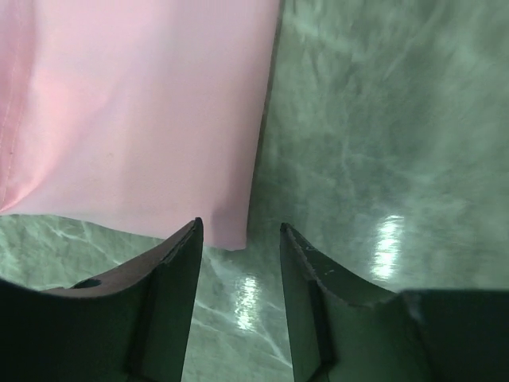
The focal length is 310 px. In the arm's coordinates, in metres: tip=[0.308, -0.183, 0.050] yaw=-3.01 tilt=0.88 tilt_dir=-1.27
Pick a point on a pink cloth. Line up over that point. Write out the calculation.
Pink cloth: at (131, 99)
Spot straight below the gripper: (257, 221)
Offset right in the image ≈ -0.074 m
Offset up in the image ≈ 0.072 m
Image right, in the arm's axes = (cos(yaw), sin(yaw)) = (cos(-3.01), sin(-3.01)) = (-0.991, -0.131)
Image up, in the arm's axes = (-sin(yaw), cos(yaw)) = (0.131, -0.991)
Move = offset right × image right + offset up × image up = -0.074 × (-0.991, -0.131) + 0.072 × (0.131, -0.991) = (0.083, -0.062) m
Target = tip + move = (0.308, -0.183) + (0.083, -0.062) = (0.391, -0.245) m
Length of the move = √(0.083² + (-0.062)²) = 0.104 m
Lined up to begin with (within 0.02 m)? 0.104 ≥ 0.02, so no
